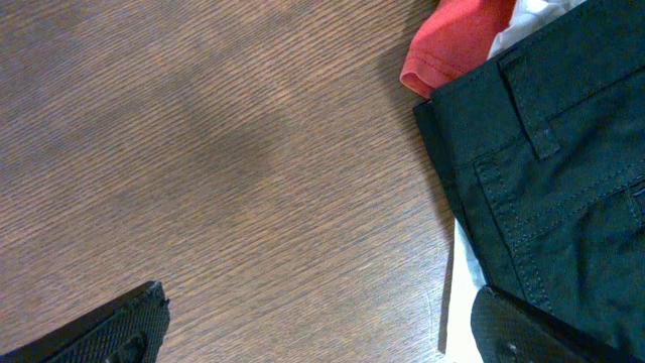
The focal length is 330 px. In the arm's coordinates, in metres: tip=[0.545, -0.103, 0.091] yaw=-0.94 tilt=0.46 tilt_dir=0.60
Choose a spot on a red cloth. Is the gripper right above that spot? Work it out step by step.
Red cloth: at (458, 31)
Spot straight below the gripper: (317, 245)
Offset right in the image ≈ 0.076 m
Offset up in the image ≈ 0.119 m
Image right, in the arm's axes = (cos(yaw), sin(yaw)) = (cos(-0.94), sin(-0.94)) = (0.590, -0.808)
Image up, in the arm's axes = (-sin(yaw), cos(yaw)) = (0.808, 0.590)
Move = offset right × image right + offset up × image up = 0.076 × (0.590, -0.808) + 0.119 × (0.808, 0.590) = (0.141, 0.009) m
Target = tip + move = (0.545, -0.103) + (0.141, 0.009) = (0.686, -0.094) m
Distance to move = √(0.141² + 0.009²) = 0.141 m
Lined up (within 0.02 m)? 0.141 ≥ 0.02, so no
